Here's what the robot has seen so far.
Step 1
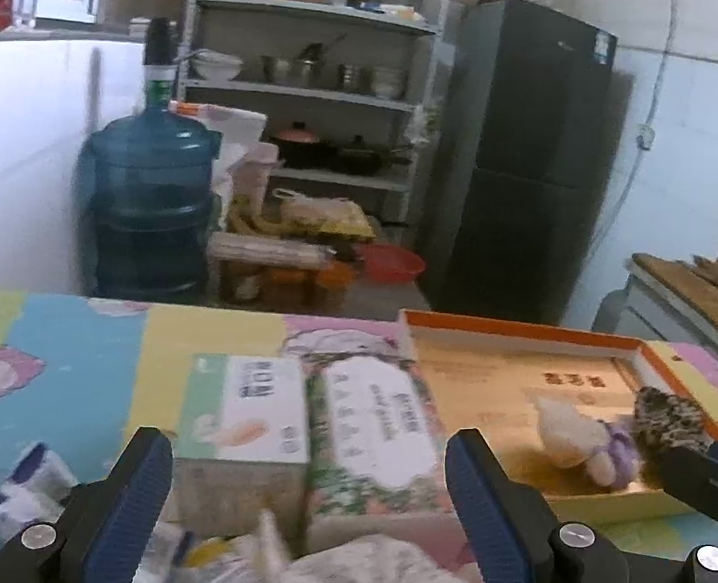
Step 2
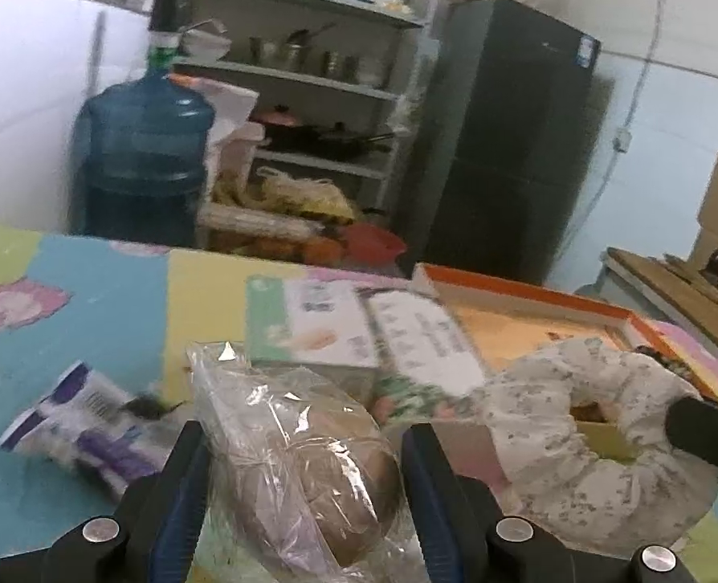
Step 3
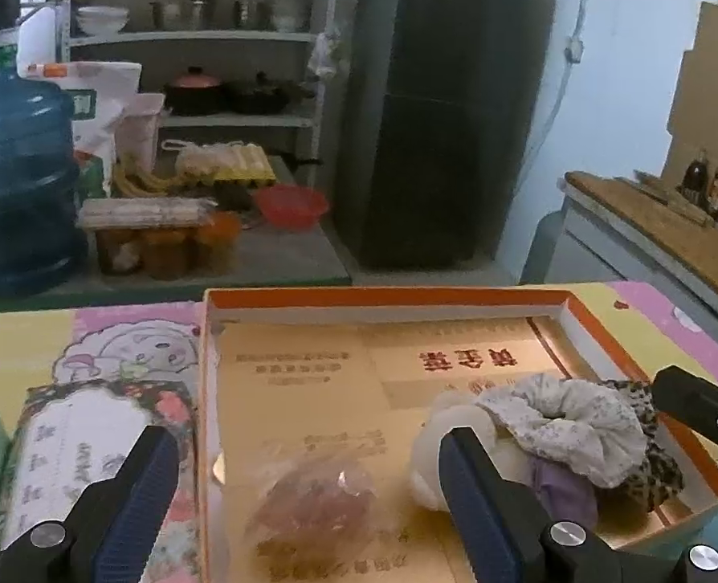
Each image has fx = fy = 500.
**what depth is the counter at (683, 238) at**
923 millimeters

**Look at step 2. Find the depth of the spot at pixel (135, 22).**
1050 millimeters

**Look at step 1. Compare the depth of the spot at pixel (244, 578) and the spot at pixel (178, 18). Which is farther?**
the spot at pixel (178, 18)

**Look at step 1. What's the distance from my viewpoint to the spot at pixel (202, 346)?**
399 millimeters

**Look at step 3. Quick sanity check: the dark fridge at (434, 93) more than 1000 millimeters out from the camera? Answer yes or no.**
yes

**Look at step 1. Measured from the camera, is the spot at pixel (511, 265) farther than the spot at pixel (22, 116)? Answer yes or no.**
yes

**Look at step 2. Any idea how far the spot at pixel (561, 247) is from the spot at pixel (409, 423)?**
2314 millimeters

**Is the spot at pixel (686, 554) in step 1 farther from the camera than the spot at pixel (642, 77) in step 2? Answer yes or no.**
no

